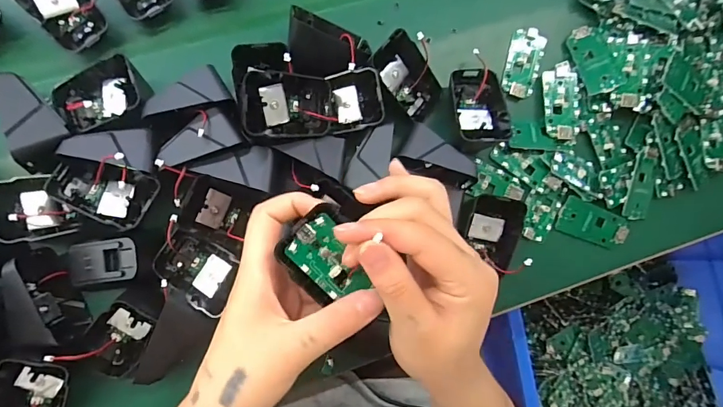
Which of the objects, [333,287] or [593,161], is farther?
[593,161]

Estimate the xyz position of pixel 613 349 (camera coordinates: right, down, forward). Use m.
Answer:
(0.400, 0.234, 0.690)

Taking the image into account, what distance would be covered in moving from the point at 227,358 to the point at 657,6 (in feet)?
1.555

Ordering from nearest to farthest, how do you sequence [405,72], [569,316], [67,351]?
[67,351] → [405,72] → [569,316]

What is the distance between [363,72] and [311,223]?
14.8cm

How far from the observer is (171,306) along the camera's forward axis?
282mm

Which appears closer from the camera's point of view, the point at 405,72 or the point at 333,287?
the point at 333,287

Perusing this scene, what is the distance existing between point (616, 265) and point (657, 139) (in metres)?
0.118

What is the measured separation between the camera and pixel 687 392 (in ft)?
2.457

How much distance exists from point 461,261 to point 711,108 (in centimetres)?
35.1

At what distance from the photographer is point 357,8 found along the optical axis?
377 mm

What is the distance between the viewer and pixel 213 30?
36.8 centimetres

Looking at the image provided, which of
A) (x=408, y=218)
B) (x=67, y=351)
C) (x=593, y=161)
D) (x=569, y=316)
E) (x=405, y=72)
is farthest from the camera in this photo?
(x=569, y=316)

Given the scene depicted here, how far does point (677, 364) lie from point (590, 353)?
0.191 m

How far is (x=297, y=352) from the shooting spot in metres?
0.210

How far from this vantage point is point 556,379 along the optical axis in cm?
66.5

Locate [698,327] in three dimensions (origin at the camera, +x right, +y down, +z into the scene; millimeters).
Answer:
(579, 216, 757)

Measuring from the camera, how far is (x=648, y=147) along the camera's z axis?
39.0 cm

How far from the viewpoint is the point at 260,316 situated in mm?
219

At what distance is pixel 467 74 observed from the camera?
0.370m

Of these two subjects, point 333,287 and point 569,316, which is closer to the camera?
point 333,287

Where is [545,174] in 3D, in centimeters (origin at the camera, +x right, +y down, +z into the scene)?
(16.0, -2.5, 37.7)

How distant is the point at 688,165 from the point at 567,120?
0.122 metres
